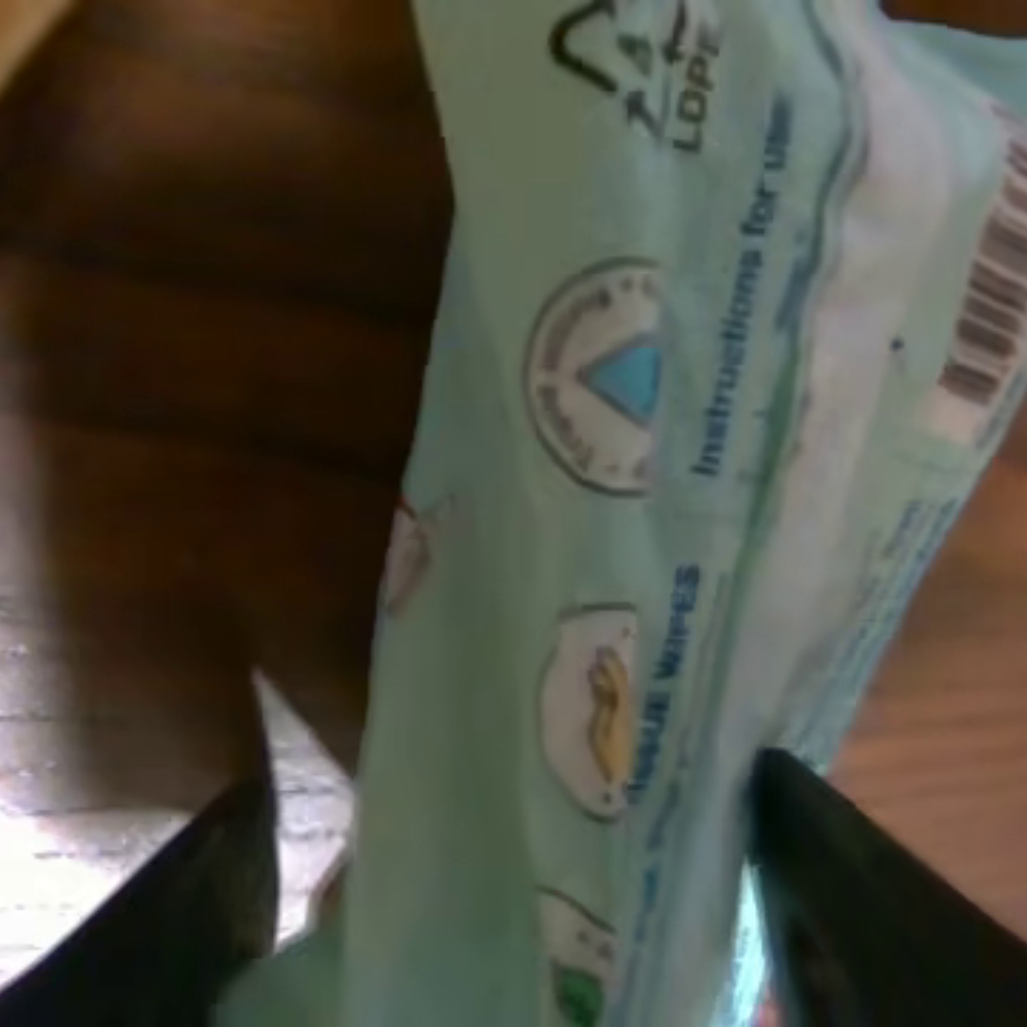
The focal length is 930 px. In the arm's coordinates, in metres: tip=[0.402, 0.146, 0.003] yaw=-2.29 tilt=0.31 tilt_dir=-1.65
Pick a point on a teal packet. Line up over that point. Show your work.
Teal packet: pixel (780, 229)
Where the gripper would land: (480, 849)
Offset right in the picture ≈ 0.024 m
Offset up in the picture ≈ 0.061 m
Picture right, in the arm's axes = (cos(yaw), sin(yaw)) = (cos(-2.29), sin(-2.29)) = (-0.659, -0.752)
Picture up, in the arm's axes = (-sin(yaw), cos(yaw)) = (0.752, -0.659)
Move = offset right × picture right + offset up × picture up = 0.024 × (-0.659, -0.752) + 0.061 × (0.752, -0.659) = (0.030, -0.058) m
New position = tip + move = (0.402, 0.146) + (0.030, -0.058) = (0.432, 0.088) m
Length of the move = √(0.030² + (-0.058)²) = 0.065 m
Lined up already (within 0.02 m)? 0.065 ≥ 0.02, so no
